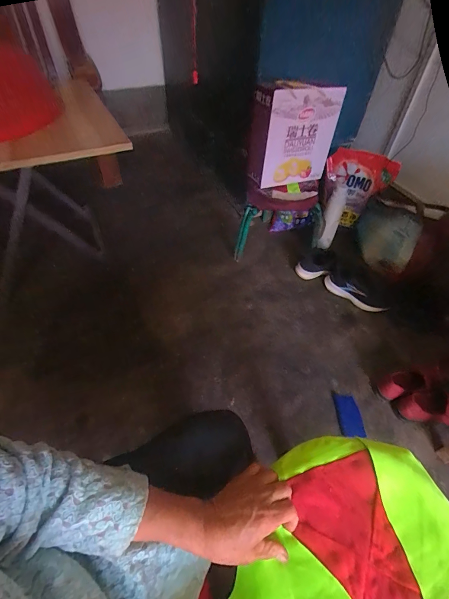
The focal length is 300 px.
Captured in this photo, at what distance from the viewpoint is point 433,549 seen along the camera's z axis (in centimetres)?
37.1

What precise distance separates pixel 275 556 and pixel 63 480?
0.263m

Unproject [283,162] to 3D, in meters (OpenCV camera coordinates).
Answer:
(0.197, -0.456, 1.016)

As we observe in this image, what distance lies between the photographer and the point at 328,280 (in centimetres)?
114.3

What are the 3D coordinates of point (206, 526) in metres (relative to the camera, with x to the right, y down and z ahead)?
(-0.021, 0.253, 0.338)

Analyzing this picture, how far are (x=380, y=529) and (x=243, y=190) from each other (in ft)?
4.054

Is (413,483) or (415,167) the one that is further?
(415,167)

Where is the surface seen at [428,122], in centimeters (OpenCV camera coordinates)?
(64.7, -56.0, 96.6)

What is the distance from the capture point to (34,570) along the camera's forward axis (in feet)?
1.018

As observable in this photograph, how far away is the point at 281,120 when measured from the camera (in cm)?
89.6

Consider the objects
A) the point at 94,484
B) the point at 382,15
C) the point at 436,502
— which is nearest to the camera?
the point at 94,484

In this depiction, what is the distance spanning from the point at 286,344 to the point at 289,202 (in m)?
0.483

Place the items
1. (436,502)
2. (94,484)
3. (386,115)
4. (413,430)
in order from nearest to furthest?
(94,484) → (436,502) → (413,430) → (386,115)

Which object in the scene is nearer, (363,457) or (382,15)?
(363,457)

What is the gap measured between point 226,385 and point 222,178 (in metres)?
0.829

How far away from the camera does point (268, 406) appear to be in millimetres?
895

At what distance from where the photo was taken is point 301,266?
1153 millimetres

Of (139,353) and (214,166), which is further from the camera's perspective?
(214,166)

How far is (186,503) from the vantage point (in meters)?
0.357

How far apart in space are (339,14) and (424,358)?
40.82 inches

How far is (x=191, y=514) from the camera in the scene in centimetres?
34.5

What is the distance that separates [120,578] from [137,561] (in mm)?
28

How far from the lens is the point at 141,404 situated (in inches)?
34.64
